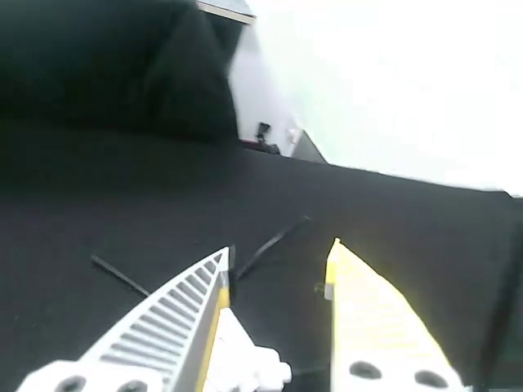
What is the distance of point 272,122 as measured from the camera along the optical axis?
1.505 meters

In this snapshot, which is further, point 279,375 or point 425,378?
point 279,375

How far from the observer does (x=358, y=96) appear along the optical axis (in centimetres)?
108.5

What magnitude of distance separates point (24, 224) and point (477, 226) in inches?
22.71

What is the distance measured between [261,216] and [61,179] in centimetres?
20.6

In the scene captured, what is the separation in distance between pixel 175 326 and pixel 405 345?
51 mm

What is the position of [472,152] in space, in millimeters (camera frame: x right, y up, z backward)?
(465, 81, -792)

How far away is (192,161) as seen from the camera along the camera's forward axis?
458 millimetres

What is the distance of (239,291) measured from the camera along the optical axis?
1.047 feet

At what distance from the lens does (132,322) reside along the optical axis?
0.087m

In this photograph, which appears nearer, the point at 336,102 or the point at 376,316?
the point at 376,316

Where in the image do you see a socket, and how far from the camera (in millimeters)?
[245, 367], 249 millimeters

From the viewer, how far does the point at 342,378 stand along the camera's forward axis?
7.4 cm

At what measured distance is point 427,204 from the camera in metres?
0.561

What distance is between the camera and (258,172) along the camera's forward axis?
1.593 ft

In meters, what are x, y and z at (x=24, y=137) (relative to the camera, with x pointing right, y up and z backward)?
(-0.239, 0.056, -0.392)

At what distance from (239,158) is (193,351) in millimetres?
420

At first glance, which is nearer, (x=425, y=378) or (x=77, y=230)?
(x=425, y=378)
